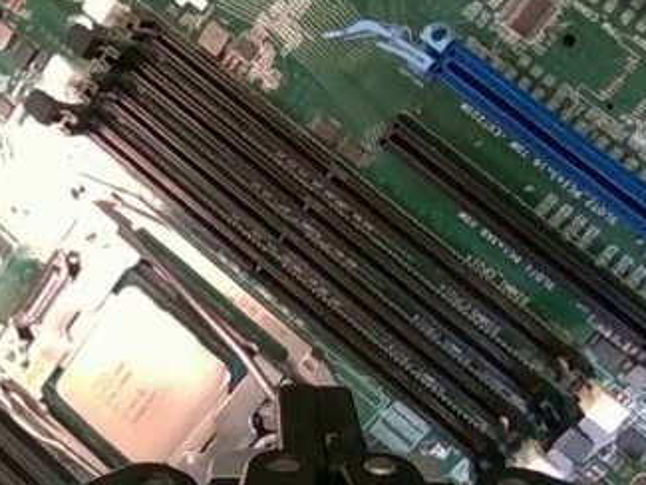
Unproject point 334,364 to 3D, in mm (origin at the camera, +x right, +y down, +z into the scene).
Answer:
(3, 32, 206)

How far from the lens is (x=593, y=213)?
186 millimetres

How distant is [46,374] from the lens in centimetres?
21.8

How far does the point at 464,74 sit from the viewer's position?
178 millimetres

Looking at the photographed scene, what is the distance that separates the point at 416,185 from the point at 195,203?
5.7 cm

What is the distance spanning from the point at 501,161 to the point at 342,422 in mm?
82

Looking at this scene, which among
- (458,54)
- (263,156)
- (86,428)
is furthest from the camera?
(86,428)

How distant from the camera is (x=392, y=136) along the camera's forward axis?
7.20 inches

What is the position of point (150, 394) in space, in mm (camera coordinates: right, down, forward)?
(-47, 41, 211)

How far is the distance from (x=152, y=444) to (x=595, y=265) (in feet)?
0.40

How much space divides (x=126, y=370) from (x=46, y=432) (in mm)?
37

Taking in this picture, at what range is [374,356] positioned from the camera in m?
0.20

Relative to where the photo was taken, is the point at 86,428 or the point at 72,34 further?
the point at 86,428

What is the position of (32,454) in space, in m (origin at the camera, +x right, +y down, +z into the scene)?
(-0.086, 0.063, 0.228)

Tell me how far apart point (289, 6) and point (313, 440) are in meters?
0.11

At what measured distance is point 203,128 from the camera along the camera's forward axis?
19.8cm

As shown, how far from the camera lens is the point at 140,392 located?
0.693ft

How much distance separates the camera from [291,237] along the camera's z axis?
0.647ft

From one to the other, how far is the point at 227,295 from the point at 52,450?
3.04 inches

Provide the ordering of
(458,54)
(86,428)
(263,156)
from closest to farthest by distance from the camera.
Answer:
(458,54) → (263,156) → (86,428)

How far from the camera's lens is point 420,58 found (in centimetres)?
17.3

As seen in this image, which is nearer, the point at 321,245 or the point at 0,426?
the point at 321,245
